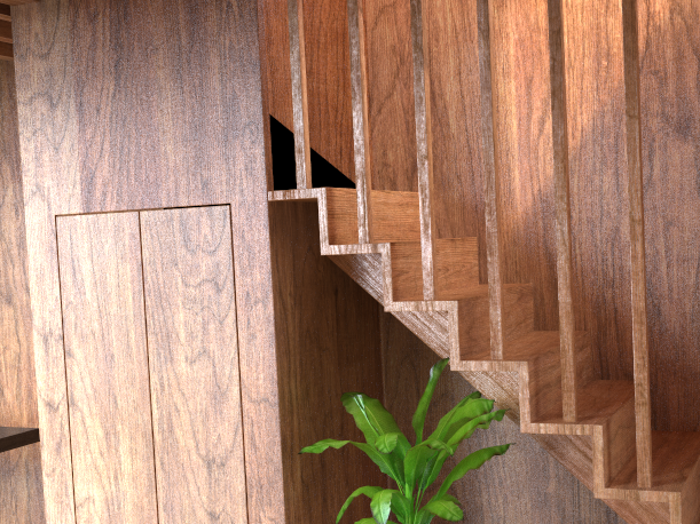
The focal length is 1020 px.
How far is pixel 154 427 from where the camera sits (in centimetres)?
341

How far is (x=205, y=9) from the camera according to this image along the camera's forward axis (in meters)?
3.26

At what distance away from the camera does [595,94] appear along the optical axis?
3.56m

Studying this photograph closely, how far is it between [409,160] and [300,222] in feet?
2.21

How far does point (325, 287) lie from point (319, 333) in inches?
6.6

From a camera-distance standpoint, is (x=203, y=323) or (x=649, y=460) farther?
(x=203, y=323)

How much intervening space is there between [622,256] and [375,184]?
38.7 inches

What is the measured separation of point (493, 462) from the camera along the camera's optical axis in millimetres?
3779

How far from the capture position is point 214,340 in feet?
10.8

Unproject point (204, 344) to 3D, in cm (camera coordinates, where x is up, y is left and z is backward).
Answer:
(-27, 47, -331)

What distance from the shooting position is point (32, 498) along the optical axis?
4.75m

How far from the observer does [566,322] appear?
284 centimetres

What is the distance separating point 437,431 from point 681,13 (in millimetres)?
1629

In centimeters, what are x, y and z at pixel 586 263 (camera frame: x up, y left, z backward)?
(-1, -84, -360)

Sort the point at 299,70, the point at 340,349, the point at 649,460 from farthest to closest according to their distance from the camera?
the point at 340,349 > the point at 299,70 > the point at 649,460

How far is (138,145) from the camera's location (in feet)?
11.1

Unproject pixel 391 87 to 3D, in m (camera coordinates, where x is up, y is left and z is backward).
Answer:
(0.66, -0.16, -3.89)

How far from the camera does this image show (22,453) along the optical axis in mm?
4757

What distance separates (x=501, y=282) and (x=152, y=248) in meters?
1.18

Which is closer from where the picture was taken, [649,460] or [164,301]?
[649,460]

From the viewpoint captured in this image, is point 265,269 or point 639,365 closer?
point 639,365

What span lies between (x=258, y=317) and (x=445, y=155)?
105 centimetres

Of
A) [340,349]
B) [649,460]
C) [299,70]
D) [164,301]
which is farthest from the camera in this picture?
[340,349]
